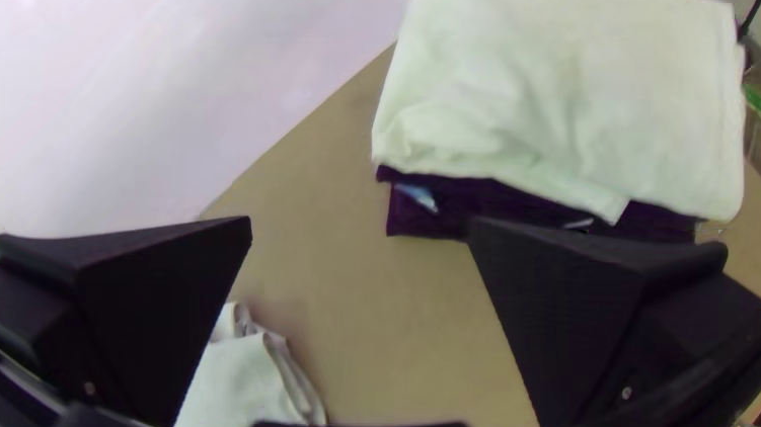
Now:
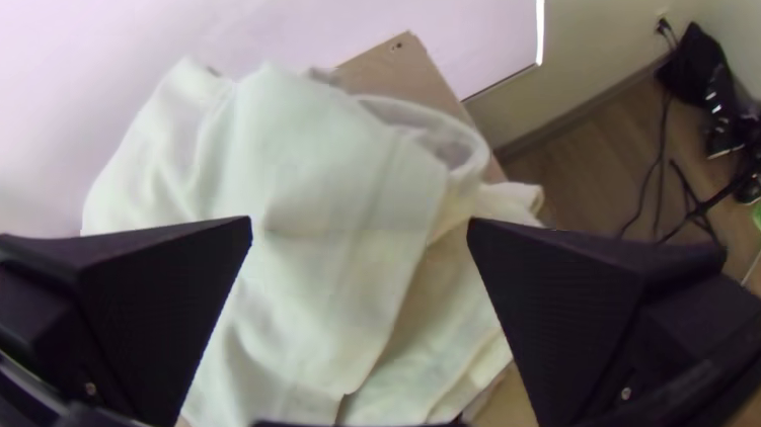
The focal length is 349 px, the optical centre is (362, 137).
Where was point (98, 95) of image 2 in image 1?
[178, 78]
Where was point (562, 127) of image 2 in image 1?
hidden
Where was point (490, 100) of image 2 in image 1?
hidden
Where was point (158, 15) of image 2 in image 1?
out of view
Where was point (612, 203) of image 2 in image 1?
hidden
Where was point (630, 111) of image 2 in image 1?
hidden
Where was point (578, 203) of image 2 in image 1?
hidden
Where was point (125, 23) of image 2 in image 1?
out of view
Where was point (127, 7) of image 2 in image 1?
out of view
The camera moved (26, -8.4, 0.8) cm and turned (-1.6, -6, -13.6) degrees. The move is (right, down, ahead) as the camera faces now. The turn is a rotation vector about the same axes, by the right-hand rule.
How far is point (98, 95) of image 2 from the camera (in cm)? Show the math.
Same point in image 1: (178, 78)
Lens distortion: too large to triangulate
Depth by eye ≈ 47.0 cm
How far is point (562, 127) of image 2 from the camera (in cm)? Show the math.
Same point in image 1: hidden, so can't triangulate
Depth by eye ≈ 104.3 cm
